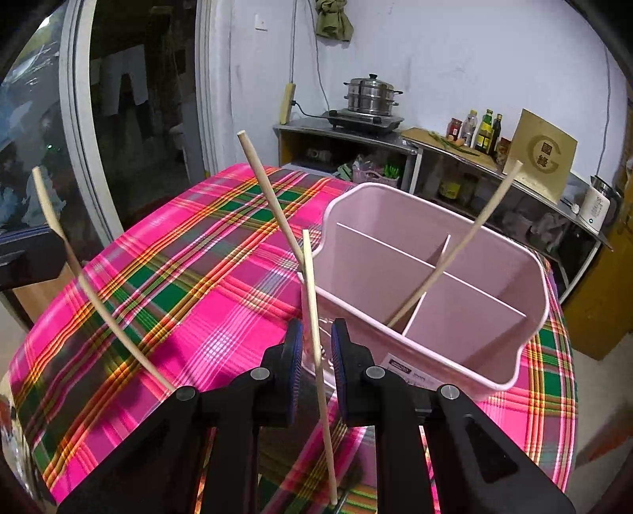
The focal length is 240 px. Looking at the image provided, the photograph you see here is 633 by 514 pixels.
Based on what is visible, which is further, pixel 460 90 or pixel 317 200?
pixel 460 90

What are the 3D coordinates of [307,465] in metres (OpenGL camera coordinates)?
(-0.005, -0.152, -0.139)

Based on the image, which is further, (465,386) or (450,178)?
(450,178)

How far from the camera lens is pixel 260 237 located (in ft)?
1.121

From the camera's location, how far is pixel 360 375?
0.256 ft

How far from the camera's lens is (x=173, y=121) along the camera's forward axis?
2.035 meters

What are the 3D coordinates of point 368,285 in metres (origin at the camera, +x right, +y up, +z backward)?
(0.037, -0.014, -0.167)

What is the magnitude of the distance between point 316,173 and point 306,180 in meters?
0.805

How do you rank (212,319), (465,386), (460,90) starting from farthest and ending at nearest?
(460,90), (212,319), (465,386)

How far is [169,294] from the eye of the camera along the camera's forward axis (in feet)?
0.838

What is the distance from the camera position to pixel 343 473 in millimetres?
133

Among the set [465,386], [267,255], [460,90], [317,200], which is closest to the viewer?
[465,386]

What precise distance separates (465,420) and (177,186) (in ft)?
8.235

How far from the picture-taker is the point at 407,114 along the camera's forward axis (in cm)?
113.2

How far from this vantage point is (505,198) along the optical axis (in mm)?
1006

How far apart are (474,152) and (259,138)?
104.5 centimetres

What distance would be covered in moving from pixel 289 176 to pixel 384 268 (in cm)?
41.9

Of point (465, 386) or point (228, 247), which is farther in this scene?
point (228, 247)

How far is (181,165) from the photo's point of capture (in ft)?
7.091

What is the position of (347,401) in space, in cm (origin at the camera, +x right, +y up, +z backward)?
(1.0, -4.3, -6.8)

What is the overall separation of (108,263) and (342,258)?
374 millimetres

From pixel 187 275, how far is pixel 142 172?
270.8 centimetres

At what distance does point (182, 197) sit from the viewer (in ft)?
1.443
